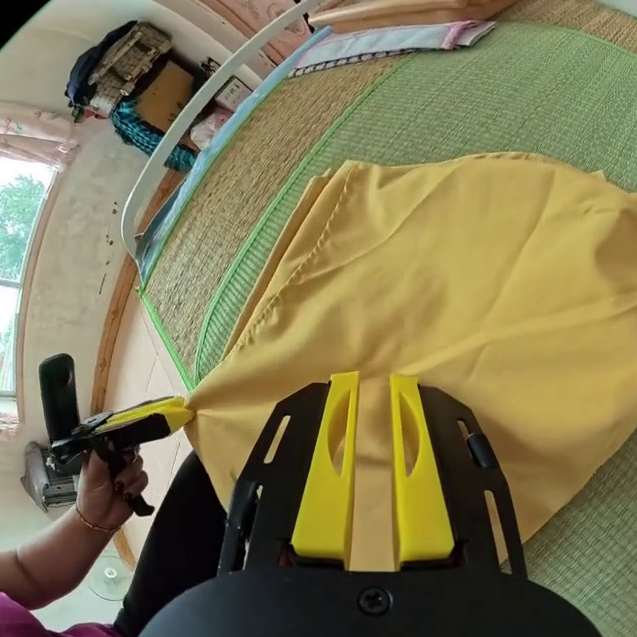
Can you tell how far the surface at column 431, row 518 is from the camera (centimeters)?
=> 5.2 cm
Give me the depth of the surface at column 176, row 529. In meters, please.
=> 0.294 m
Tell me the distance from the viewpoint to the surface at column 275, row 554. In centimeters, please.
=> 5.0 cm
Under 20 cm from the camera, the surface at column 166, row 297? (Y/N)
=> N
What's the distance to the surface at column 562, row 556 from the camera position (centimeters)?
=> 9.8 cm
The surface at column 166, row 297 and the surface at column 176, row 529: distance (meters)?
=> 0.392 m
